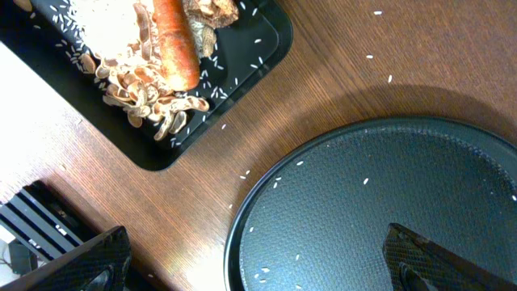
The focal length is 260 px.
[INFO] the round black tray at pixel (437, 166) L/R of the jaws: Right.
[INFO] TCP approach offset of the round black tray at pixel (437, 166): 164 millimeters.
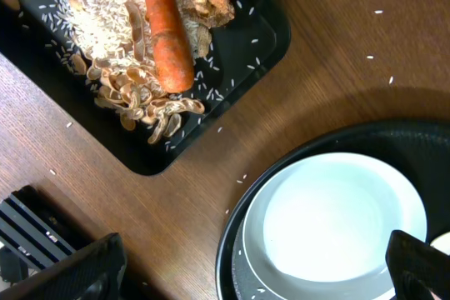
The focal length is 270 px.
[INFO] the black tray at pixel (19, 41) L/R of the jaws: Left.
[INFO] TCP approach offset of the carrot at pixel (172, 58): 158 millimeters.
